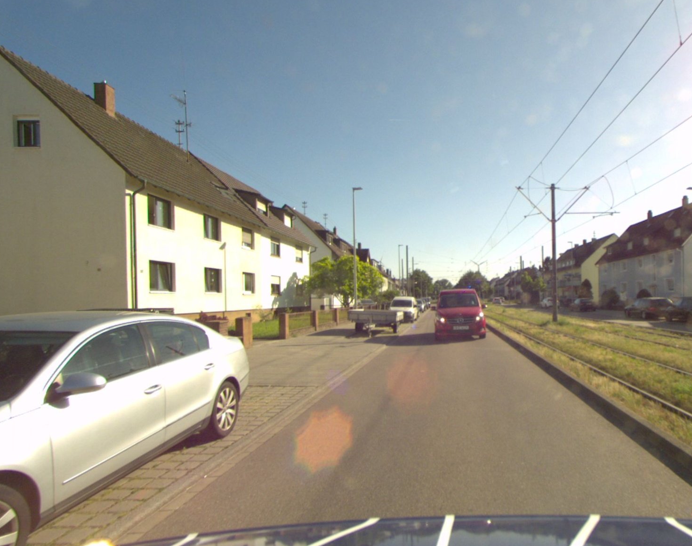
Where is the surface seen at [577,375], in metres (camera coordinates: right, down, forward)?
(4.40, 1.96, 7.25)

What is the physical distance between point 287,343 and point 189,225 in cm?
907

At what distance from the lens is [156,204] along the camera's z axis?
67.8 ft

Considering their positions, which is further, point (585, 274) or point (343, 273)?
point (585, 274)

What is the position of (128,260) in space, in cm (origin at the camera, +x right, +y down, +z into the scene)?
(-769, -38, 1861)

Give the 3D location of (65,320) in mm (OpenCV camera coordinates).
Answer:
(-9987, 1910, 19031)

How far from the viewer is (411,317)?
28.0m

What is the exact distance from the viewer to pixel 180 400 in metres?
4.48

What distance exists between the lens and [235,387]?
18.7 feet

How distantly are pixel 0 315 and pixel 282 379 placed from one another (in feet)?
49.0

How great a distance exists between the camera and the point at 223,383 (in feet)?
17.5

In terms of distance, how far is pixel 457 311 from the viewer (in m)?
15.4

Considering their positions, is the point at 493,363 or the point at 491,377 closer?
the point at 491,377

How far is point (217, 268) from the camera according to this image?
24.7 m

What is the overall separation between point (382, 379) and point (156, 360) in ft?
17.0

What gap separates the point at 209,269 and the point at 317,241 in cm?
2416

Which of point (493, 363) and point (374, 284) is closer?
point (493, 363)

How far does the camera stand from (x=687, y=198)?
4060cm

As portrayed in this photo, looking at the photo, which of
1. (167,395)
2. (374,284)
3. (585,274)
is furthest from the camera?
(585,274)

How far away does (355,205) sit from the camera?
28548mm

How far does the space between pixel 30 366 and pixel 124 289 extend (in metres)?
15.9

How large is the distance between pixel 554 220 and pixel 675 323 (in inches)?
357

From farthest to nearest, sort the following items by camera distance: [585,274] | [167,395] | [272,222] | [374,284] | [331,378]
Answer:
[585,274], [374,284], [272,222], [331,378], [167,395]
